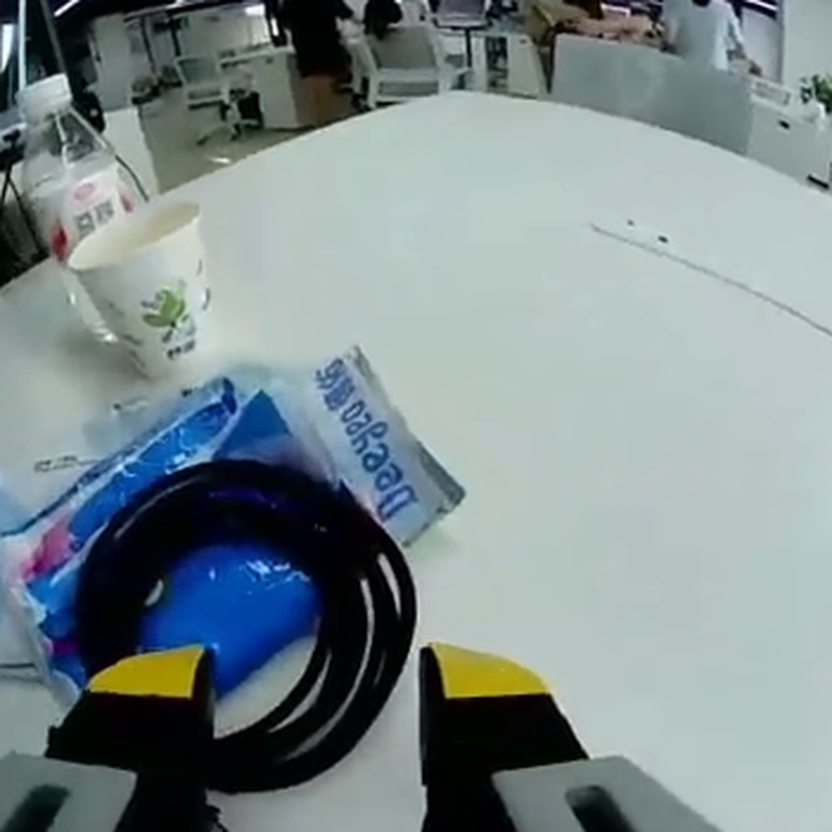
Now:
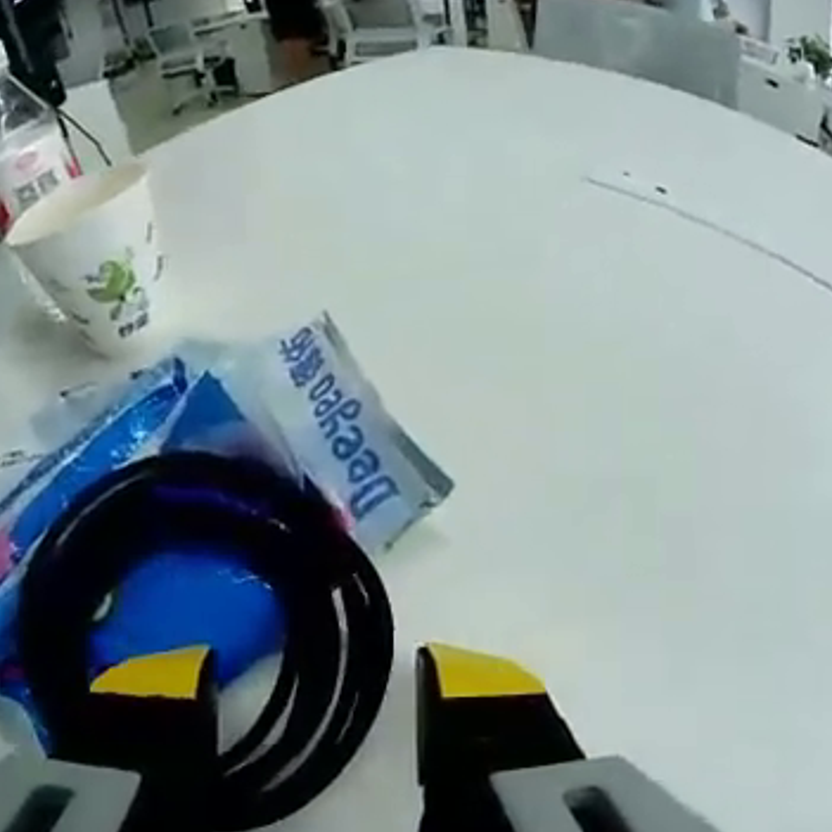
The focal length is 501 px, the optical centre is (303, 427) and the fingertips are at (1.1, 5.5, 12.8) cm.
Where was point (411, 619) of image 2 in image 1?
[426, 609]
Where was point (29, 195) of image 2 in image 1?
[87, 223]
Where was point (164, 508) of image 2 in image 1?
[215, 508]
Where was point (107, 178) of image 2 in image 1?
[160, 214]
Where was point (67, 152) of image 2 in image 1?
[121, 185]
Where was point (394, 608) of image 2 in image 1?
[418, 595]
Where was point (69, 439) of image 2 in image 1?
[122, 447]
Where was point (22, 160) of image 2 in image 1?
[81, 190]
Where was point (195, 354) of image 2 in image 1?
[244, 376]
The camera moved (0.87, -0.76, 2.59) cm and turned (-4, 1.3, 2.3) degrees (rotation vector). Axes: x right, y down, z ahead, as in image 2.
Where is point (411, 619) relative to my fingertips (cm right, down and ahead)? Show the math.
Match in image 1: (426, 609)
Lens distortion: small
With the camera's turn undone = (426, 609) rotated by (4, -1.3, -2.3) degrees = (418, 565)
Shift in y = 565 − 619 = -54 px
Pixels from centre = 565 − 427 = 138 px
Depth = (focal length × move down − pixels from centre × move ahead) ÷ shift = (501 × (-0.76) − 138 × 2.59) ÷ (-54) = (-380.76 − 357.42) ÷ (-54) = -738.18 ÷ (-54) = 13.7 cm
Right of the camera ≈ 3.2 cm
Down from the camera ≈ 5.6 cm
From the fingertips = (right, down, depth) − fingertips = (3.2, 5.6, 13.7) − (1.1, 5.5, 12.8) = (2.1, 0.1, 0.9) cm
Between the fingers? maybe
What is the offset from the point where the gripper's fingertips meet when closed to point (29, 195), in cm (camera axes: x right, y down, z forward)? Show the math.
Match in image 1: (87, 223)
Lens distortion: too large to triangulate
Depth ≈ 20.9 cm
Right of the camera ≈ -14.1 cm
Down from the camera ≈ -11.9 cm
From the fingertips = (right, down, depth) − fingertips = (-14.1, -11.9, 20.9) − (1.1, 5.5, 12.8) = (-15.2, -17.4, 8.1) cm
Between the fingers? no
